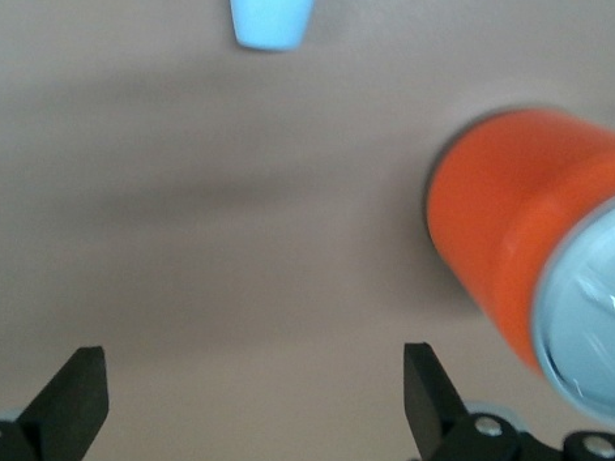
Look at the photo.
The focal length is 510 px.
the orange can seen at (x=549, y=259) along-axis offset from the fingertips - 14 centimetres
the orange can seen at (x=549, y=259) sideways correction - 17 centimetres to the right
